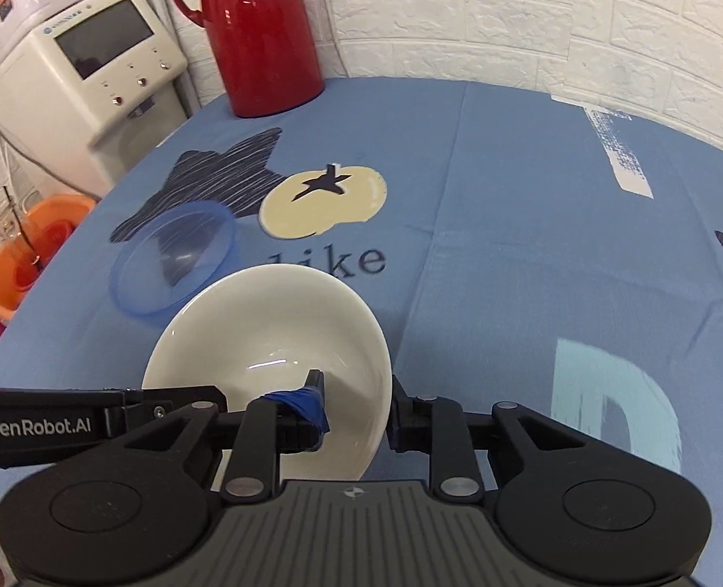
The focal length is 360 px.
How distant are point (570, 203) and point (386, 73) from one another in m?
0.34

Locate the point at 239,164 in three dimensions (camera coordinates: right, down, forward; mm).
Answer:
(-129, -137, 359)

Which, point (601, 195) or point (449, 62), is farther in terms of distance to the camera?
point (449, 62)

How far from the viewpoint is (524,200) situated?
26.8 centimetres

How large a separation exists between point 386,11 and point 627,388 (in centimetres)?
49.3

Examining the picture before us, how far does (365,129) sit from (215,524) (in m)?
0.38

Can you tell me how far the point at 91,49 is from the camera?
0.34 m

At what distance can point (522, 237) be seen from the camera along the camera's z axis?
0.802 ft

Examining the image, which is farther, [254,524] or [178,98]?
[178,98]

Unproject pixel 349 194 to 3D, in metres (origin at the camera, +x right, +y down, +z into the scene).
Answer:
(-0.010, -0.082, 0.297)

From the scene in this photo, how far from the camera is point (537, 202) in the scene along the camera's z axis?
0.27 meters

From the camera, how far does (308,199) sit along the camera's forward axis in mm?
302

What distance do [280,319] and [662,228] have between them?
31.2 centimetres

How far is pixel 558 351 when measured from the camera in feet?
0.62

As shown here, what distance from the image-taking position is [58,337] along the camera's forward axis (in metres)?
0.25

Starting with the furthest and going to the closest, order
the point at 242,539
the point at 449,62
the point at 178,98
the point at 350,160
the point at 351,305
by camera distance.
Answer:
the point at 178,98 > the point at 449,62 > the point at 350,160 > the point at 351,305 > the point at 242,539

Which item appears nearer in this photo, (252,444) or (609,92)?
(252,444)

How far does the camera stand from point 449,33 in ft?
1.24

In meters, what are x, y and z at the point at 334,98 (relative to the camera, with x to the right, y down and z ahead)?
(-0.034, -0.254, 0.430)

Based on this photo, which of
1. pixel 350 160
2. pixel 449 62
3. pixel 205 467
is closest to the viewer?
pixel 205 467

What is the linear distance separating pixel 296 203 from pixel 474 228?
147mm

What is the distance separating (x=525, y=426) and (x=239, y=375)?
0.409ft

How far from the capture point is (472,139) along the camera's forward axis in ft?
1.07
